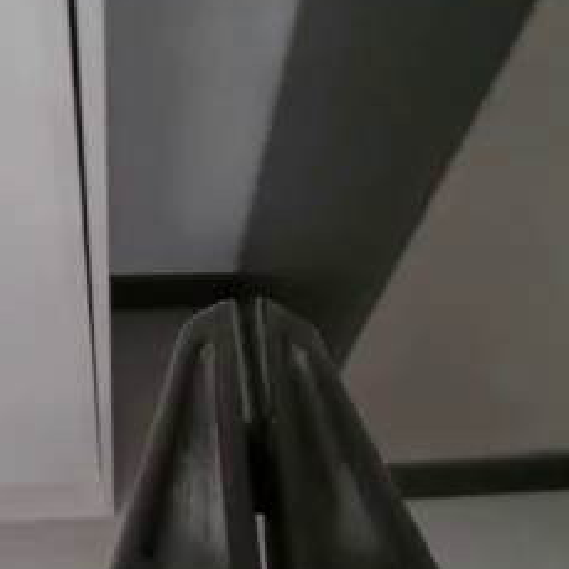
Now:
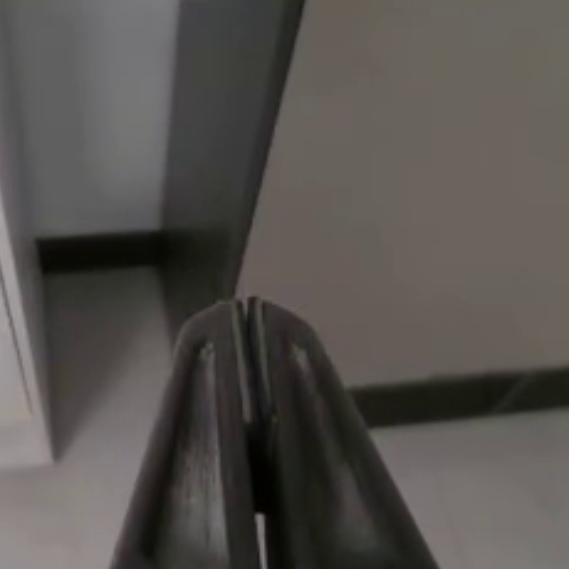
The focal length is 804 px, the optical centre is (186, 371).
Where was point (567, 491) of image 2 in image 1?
out of view
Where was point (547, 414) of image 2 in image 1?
out of view
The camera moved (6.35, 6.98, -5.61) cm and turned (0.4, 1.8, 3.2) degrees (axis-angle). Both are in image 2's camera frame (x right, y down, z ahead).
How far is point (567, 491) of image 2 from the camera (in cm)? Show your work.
In image 1: out of view, so can't triangulate
Depth ≈ 108.0 cm
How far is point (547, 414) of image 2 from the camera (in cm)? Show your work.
In image 1: out of view, so can't triangulate
Depth ≈ 113.2 cm
